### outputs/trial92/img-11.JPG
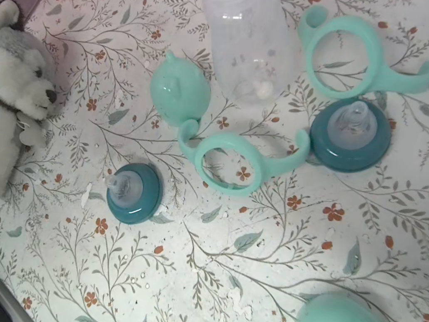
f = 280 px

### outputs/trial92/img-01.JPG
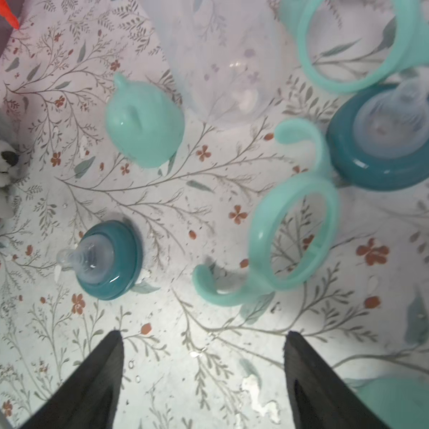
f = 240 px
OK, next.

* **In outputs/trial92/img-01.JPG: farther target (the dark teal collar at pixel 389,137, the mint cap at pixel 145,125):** The mint cap.
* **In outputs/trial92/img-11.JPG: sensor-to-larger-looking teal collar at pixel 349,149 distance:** 9.8 in.
